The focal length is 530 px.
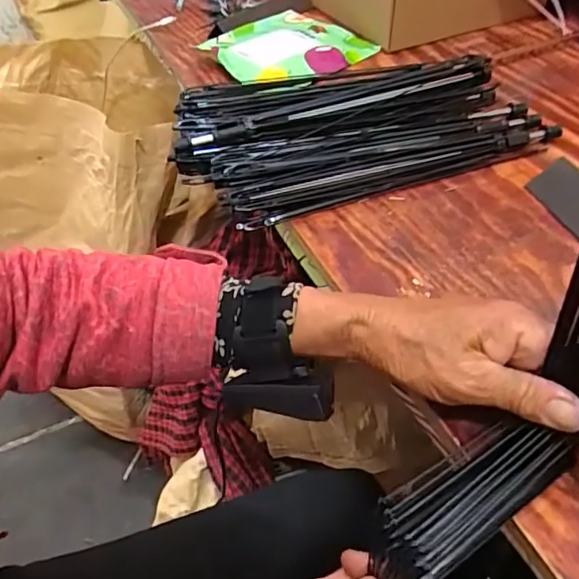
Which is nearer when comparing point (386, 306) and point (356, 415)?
point (386, 306)

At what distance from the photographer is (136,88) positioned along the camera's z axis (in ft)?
3.15

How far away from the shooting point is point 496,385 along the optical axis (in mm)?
277

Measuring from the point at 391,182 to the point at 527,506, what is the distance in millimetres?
294

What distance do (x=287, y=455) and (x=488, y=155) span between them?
0.49 m

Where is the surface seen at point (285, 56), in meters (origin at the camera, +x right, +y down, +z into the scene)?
(-0.006, -0.296, 0.666)

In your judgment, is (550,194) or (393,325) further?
(550,194)

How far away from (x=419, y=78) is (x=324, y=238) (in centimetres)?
23.1

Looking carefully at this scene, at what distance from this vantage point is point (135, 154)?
0.67 metres

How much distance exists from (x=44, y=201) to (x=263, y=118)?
0.48 m

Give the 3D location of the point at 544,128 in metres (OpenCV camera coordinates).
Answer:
(0.257, -0.162, 0.534)

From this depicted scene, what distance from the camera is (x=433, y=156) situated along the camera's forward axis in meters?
0.50

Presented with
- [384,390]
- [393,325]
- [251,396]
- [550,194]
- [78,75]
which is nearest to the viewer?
[393,325]

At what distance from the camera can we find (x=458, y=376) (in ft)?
0.91

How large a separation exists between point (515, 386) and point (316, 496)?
28.6 centimetres

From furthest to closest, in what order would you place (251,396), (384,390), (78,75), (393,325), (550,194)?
1. (78,75)
2. (384,390)
3. (550,194)
4. (251,396)
5. (393,325)

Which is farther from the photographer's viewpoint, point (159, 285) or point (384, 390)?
point (384, 390)

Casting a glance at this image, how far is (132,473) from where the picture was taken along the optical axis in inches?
42.88

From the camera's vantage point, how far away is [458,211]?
1.509 ft

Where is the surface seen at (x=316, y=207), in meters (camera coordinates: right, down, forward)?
(0.023, -0.072, 0.463)

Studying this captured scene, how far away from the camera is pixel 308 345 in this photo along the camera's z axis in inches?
12.53

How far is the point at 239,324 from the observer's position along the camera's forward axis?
0.32 metres

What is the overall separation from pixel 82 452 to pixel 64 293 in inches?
37.87
